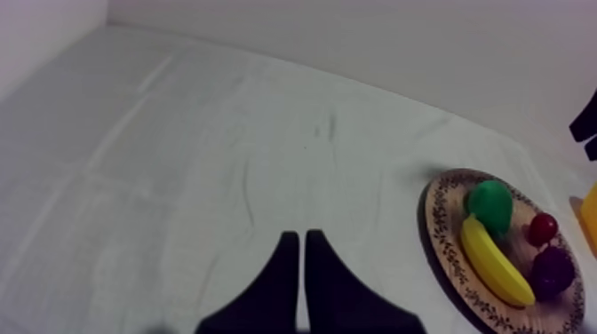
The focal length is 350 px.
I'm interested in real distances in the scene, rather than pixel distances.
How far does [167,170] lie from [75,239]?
13.5cm

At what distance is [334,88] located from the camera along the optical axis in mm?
619

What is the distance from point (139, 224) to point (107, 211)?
0.04 m

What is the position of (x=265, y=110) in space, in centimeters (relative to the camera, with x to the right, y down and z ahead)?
(-5.0, -8.9, 50.9)

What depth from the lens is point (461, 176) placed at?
49.7 centimetres

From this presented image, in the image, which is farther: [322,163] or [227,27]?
[227,27]

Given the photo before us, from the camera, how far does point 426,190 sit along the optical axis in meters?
0.45

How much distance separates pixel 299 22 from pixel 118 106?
14.48 inches

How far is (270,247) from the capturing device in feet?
1.10

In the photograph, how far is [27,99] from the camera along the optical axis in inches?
15.36

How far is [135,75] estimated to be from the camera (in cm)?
49.1

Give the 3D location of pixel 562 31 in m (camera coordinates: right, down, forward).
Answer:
(0.569, -0.298, 0.532)

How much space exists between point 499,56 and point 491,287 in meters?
0.49

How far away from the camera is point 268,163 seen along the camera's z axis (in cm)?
42.6

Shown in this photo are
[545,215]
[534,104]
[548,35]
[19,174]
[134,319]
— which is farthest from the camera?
[534,104]

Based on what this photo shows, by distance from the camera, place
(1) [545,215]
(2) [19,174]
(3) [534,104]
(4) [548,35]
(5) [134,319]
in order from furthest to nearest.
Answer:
(3) [534,104] > (4) [548,35] > (1) [545,215] > (2) [19,174] > (5) [134,319]

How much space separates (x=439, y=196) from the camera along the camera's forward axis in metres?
0.44

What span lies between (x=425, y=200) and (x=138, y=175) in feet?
1.18

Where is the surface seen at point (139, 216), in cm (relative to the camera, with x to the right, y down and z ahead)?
(-16.1, 4.7, 32.0)

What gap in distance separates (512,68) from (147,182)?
717mm

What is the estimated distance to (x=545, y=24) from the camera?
532 millimetres

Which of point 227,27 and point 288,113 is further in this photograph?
point 227,27

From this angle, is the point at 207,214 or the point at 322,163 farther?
the point at 322,163
